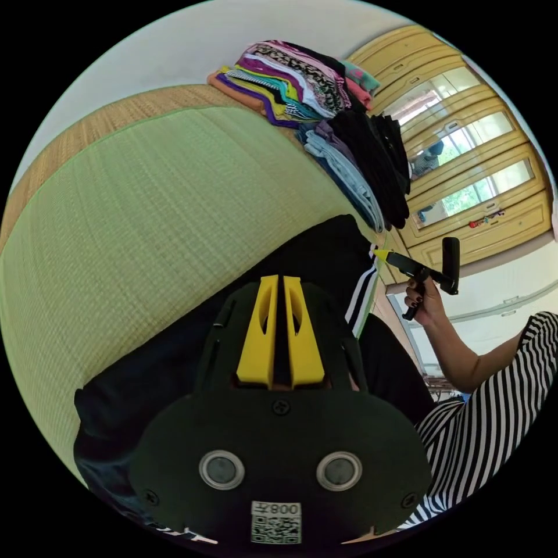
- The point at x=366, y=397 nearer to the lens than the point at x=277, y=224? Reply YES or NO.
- YES.
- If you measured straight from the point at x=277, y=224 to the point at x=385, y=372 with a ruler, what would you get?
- Approx. 453mm.
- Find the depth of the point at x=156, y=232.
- Approx. 215mm.
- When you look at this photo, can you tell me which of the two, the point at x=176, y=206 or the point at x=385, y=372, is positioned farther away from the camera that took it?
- The point at x=385, y=372.
